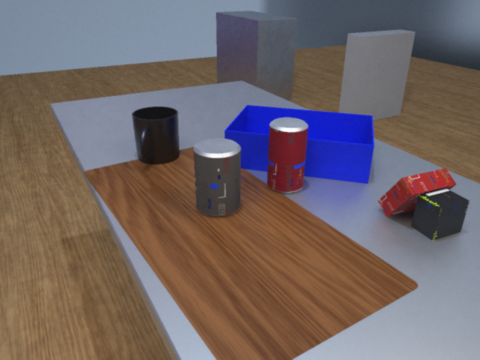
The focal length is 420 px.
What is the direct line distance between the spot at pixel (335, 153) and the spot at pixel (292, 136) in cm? 12.2
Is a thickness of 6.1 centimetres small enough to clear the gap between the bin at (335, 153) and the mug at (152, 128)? yes
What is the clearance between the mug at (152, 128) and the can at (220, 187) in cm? 15.6
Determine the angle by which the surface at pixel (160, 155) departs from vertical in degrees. 2
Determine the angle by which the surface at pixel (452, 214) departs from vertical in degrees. 0
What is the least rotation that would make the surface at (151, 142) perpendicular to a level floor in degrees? 1
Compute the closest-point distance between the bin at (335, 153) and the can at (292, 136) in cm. 1.8
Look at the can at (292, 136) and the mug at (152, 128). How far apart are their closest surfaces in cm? 21.0
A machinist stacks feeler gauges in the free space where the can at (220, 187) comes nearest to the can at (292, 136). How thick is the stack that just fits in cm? 7.3
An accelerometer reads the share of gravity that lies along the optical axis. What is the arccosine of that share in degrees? 63
